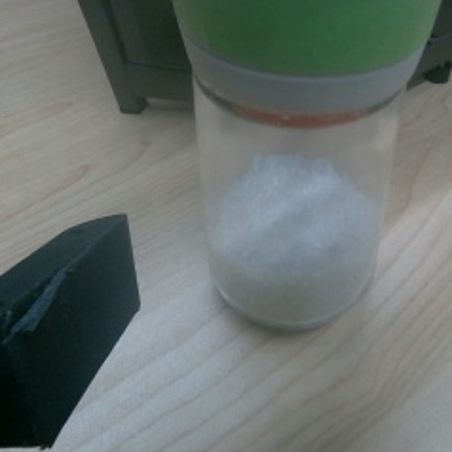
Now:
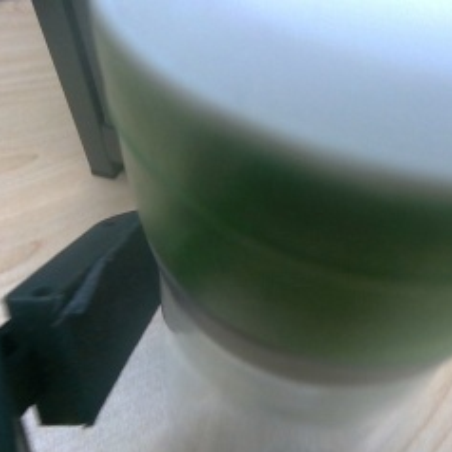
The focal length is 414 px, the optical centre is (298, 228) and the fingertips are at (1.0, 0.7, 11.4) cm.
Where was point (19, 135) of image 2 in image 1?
[54, 89]
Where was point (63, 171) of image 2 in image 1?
[96, 112]
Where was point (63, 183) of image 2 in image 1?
[98, 121]
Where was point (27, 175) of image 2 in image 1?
[68, 118]
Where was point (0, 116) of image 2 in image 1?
[36, 75]
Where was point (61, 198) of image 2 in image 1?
[99, 132]
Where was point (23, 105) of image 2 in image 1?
[53, 64]
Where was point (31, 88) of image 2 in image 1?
[57, 50]
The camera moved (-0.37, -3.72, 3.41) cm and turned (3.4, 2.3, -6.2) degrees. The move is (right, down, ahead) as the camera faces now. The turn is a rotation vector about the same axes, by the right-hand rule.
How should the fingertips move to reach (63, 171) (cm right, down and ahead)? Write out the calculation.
Same point in image 1: (96, 112)
Lens distortion: small
Corrected for the turn = (96, 112) rotated by (-3.4, -2.3, 6.2) degrees = (91, 114)
Disparity in y = 114 - 171 = -57 px
Pixels from centre = 114 - 228 = -114 px
Depth = (focal length * move down - pixels from centre * move ahead) / disparity = (414 * (-3.72) - (-114) * 3.41) / (-57) = (-1540.08 - (-388.74)) / (-57) = -1151.34 / (-57) = 20.2 cm
Right of the camera = (x - centre x) * depth / focal length = (63 - 298) * 20.2 / 414 = -11.5 cm
Down from the camera = (y - centre y) * depth / focal length = (171 - 228) * 20.2 / 414 = -2.8 cm
From the fingertips = (right, down, depth) - fingertips = (-11.5, -2.8, 20.2) - (1.0, 0.7, 11.4) = (-12.5, -3.5, 8.8) cm
Between the fingers? no
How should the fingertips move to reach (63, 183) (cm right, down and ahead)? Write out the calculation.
Same point in image 1: (98, 121)
Lens distortion: small
Corrected for the turn = (98, 121) rotated by (-3.4, -2.3, 6.2) degrees = (92, 123)
Disparity in y = 123 - 183 = -60 px
Pixels from centre = 123 - 228 = -105 px
Depth = (focal length * move down - pixels from centre * move ahead) / disparity = (414 * (-3.72) - (-105) * 3.41) / (-60) = (-1540.08 - (-358.05)) / (-60) = -1182.03 / (-60) = 19.7 cm
Right of the camera = (x - centre x) * depth / focal length = (63 - 298) * 19.7 / 414 = -11.2 cm
Down from the camera = (y - centre y) * depth / focal length = (183 - 228) * 19.7 / 414 = -2.1 cm
From the fingertips = (right, down, depth) - fingertips = (-11.2, -2.1, 19.7) - (1.0, 0.7, 11.4) = (-12.2, -2.8, 8.3) cm
Between the fingers? no
